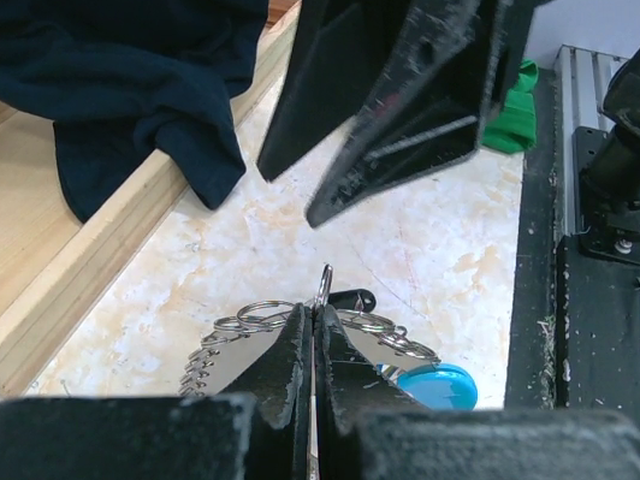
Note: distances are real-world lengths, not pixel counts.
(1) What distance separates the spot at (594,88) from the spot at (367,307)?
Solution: 46.9 centimeters
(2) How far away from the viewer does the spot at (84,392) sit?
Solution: 30.7 centimeters
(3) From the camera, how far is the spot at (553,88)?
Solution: 62.9 centimeters
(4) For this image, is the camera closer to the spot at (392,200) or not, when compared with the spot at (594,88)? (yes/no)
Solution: yes
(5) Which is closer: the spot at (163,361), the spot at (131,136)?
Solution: the spot at (163,361)
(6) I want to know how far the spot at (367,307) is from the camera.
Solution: 36.6 centimeters
